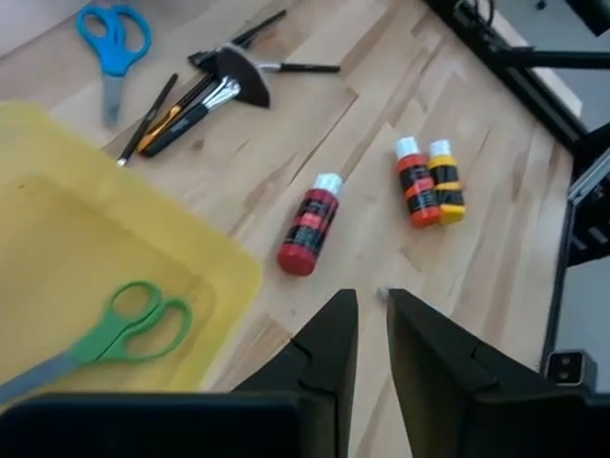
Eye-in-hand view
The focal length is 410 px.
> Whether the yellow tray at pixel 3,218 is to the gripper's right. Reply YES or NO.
NO
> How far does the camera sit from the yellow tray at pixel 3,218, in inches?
About 10.5 inches
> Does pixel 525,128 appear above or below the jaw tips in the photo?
Above
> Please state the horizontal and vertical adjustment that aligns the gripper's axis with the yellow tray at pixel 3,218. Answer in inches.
Left: 9.1 inches, then down: 1.1 inches
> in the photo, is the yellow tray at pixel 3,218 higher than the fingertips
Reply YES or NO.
YES
